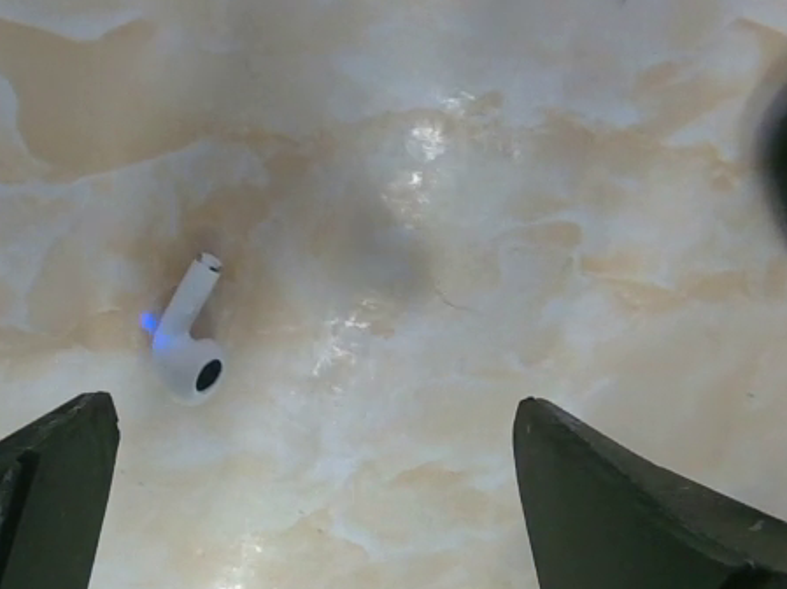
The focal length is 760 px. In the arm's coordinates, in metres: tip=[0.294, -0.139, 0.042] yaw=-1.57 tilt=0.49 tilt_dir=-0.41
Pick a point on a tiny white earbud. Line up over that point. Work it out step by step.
Tiny white earbud: at (184, 356)
Going straight down, the gripper lands at: (283, 356)
Gap right in the picture ≈ -0.022 m
Gap up in the picture ≈ 0.004 m
Picture right, in the arm's axes = (cos(yaw), sin(yaw)) = (cos(-1.57), sin(-1.57)) = (0.001, -1.000)
Picture up, in the arm's axes = (-sin(yaw), cos(yaw)) = (1.000, 0.001)
Move = gap right * picture right + gap up * picture up = -0.022 * (0.001, -1.000) + 0.004 * (1.000, 0.001) = (0.004, 0.022) m
Target = tip + move = (0.294, -0.139) + (0.004, 0.022) = (0.298, -0.117) m
Length of the move = sqrt(0.004^2 + 0.022^2) = 0.022 m
Lined up before the move (within 0.02 m)? 0.022 >= 0.02, so no
